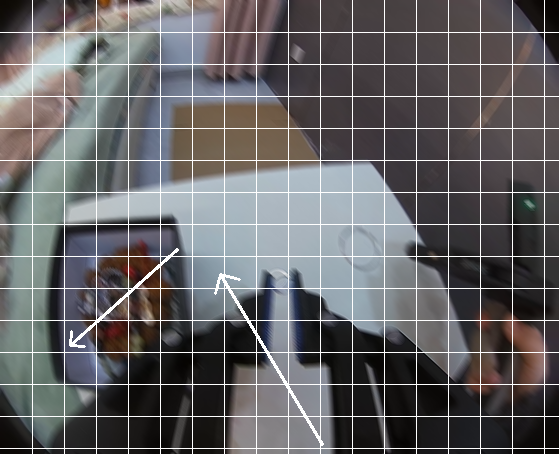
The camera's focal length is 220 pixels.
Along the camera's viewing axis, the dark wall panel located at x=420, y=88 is 463 millimeters out.
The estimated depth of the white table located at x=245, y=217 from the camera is 219 millimeters.
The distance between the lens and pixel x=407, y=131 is 561 millimeters.
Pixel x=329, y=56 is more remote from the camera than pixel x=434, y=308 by 555 millimeters.
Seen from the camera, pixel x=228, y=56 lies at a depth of 1075 millimeters.
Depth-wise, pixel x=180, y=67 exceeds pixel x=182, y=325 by 1027 millimeters.
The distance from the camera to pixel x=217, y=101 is 1114 millimeters.
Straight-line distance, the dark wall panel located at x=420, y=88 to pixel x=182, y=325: 784 millimeters.
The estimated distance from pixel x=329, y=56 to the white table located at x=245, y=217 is 996 millimeters.
